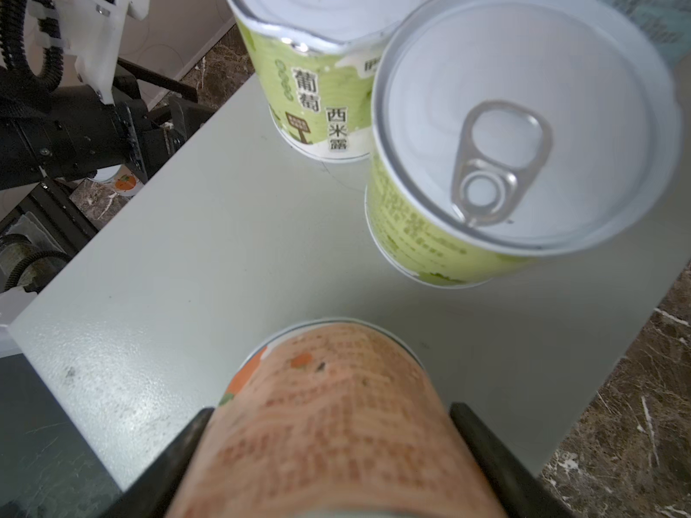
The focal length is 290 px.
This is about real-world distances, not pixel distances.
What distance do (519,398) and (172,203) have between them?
0.579ft

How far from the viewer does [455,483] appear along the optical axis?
0.054m

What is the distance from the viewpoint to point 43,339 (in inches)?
5.15

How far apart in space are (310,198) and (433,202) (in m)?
0.078

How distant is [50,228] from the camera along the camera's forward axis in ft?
1.687

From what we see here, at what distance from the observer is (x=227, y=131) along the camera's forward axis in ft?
0.487

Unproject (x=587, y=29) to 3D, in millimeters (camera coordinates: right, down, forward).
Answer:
(66, -59, 82)

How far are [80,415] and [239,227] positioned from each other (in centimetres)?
10.4

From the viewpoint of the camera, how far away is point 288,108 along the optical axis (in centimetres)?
11.5

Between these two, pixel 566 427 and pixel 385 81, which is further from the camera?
pixel 566 427

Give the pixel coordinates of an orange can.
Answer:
(338, 358)

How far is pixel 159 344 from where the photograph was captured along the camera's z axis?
129 millimetres

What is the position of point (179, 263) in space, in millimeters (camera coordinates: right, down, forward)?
(-80, 2, 136)

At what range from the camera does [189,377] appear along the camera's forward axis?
12.6cm

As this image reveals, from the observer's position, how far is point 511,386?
0.398 ft

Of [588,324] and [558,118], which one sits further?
[588,324]

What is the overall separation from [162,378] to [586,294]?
187mm
